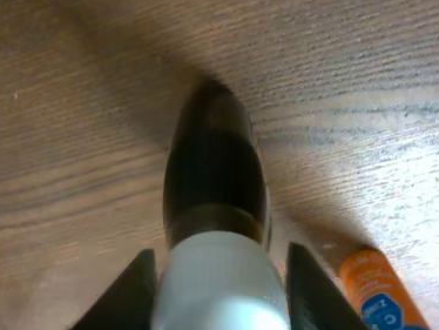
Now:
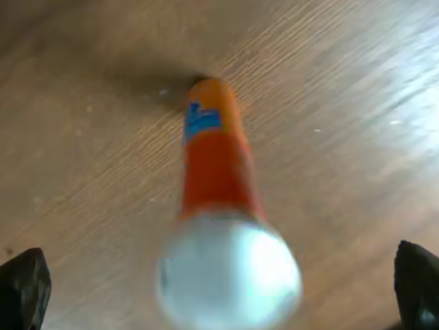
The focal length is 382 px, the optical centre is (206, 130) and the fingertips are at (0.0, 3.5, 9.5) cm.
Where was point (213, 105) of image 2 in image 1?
[415, 316]
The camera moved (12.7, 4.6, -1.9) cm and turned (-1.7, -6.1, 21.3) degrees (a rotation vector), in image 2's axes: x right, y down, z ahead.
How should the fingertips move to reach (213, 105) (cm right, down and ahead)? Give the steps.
In image 1: (415, 316)
Lens distortion: small
Without the rotation = (415, 316) rotated by (1.7, 6.1, -21.3) degrees = (524, 214)
Parallax in x = 524 - 213 = 311 px
Pixels from centre = 524 - 206 = 318 px
Depth = (focal length * move right - pixels from centre * move ahead) / parallax = (382 * 12.7 - 318 * (-1.9)) / 311 = (4851.4 - (-604.2)) / 311 = 5455.6 / 311 = 17.5 cm
Right of the camera = (x - centre x) * depth / focal length = (213 - 206) * 17.5 / 382 = 0.3 cm
Down from the camera = (y - centre y) * depth / focal length = (105 - 130) * 17.5 / 382 = -1.1 cm
From the fingertips = (right, down, depth) - fingertips = (0.3, -1.1, 17.5) - (0.0, 3.5, 9.5) = (0.3, -4.6, 8.0) cm
Would closing now pinch that exact spot? no
